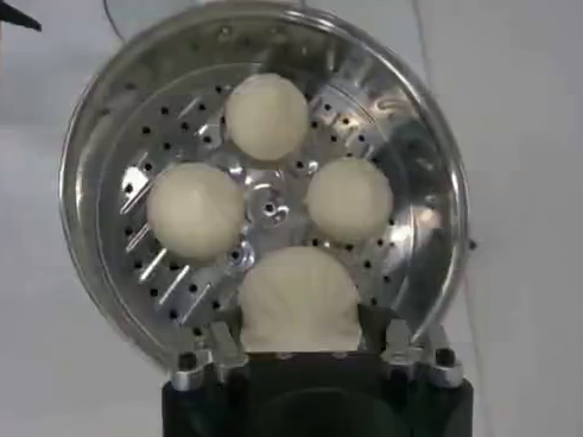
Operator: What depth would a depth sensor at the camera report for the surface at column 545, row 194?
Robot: 59.4 centimetres.
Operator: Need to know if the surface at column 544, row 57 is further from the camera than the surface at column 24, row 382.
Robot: Yes.
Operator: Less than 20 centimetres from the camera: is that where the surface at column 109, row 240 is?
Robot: No.
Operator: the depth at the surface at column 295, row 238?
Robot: 33.6 centimetres.
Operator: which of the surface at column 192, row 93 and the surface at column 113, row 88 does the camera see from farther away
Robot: The surface at column 192, row 93.
